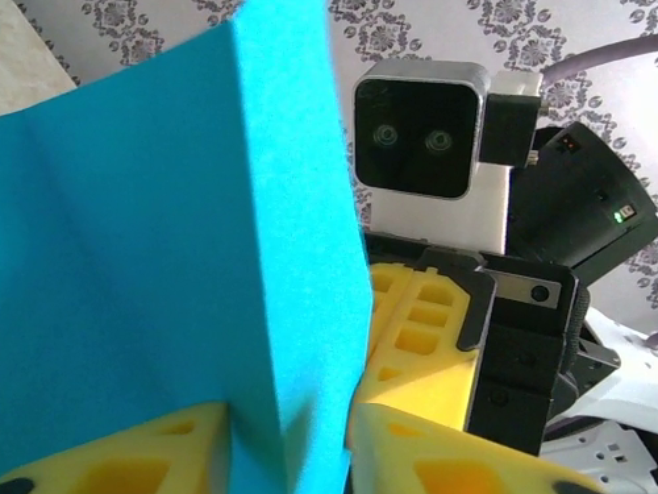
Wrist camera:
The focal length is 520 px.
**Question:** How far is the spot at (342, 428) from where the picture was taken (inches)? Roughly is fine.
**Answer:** about 5 in

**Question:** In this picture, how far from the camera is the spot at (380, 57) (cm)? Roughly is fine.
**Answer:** about 64 cm

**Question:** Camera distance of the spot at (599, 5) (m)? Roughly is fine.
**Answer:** about 0.60 m

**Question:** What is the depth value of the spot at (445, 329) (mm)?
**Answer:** about 148 mm

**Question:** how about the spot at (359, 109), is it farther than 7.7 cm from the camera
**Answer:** yep

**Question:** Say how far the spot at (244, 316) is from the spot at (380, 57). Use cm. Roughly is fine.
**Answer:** about 62 cm

